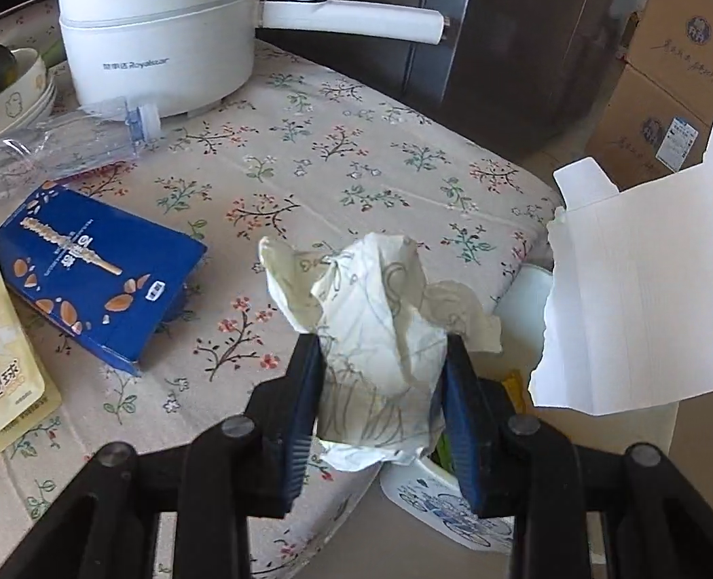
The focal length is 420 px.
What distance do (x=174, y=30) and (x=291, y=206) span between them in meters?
0.194

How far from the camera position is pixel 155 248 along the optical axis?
0.784 ft

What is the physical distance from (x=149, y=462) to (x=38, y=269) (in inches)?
8.85

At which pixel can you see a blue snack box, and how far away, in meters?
(97,271), 0.225 meters

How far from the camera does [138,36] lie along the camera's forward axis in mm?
275

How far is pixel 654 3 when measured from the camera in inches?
24.41

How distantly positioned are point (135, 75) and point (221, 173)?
0.426 ft

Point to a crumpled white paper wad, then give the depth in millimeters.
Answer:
(375, 317), 114 millimeters

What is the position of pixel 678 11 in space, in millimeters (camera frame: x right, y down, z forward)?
(741, -618, 578)

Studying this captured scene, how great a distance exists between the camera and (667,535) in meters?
0.046

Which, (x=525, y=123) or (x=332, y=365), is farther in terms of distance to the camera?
(x=525, y=123)

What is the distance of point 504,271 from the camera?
29.6cm

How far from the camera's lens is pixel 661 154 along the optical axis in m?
0.788

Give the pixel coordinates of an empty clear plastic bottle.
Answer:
(43, 155)

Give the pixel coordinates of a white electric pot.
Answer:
[159,26]

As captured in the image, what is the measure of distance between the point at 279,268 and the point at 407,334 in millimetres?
45

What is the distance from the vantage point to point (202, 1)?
0.913 ft

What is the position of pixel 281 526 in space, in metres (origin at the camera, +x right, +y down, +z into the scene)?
(-0.039, 0.120, 0.184)

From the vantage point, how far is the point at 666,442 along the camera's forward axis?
0.886 ft

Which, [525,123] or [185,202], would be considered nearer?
[185,202]

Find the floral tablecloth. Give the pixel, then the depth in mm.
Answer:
(329, 155), 360 mm

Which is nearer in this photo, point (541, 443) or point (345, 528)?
point (541, 443)
